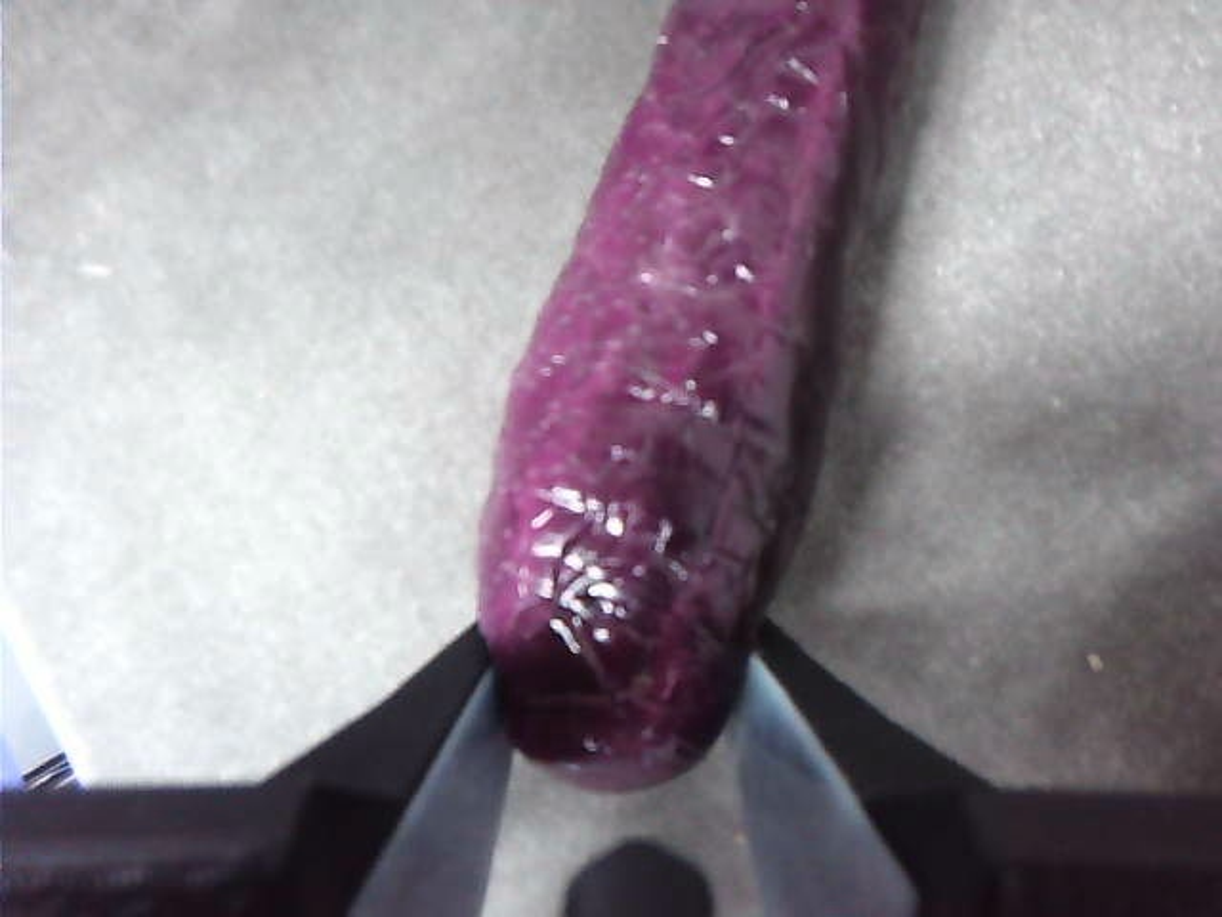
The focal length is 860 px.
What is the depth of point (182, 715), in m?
0.14
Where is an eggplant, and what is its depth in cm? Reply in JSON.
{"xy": [669, 402], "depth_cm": 10.2}
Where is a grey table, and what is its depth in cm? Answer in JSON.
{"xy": [231, 344], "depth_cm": 15.0}
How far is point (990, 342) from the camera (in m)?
0.14
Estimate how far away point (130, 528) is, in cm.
14.9
